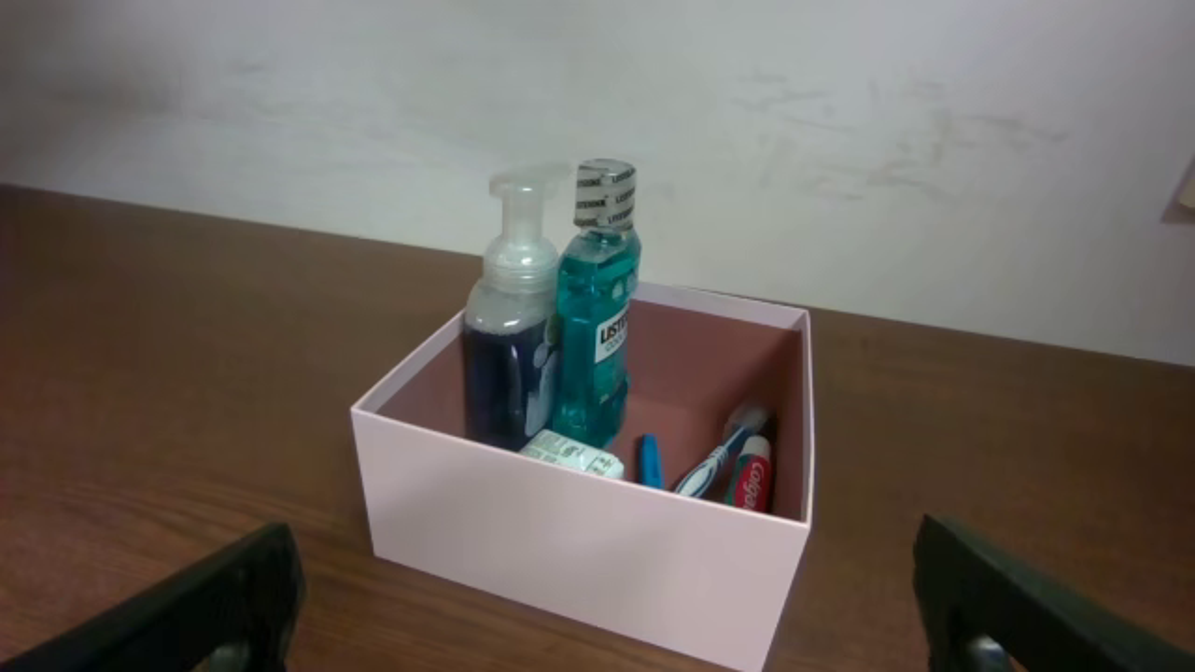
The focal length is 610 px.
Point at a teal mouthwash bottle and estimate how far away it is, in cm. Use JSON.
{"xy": [600, 262], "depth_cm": 31.4}
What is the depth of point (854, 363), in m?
0.51
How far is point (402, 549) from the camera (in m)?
0.29
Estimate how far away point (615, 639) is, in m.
0.27
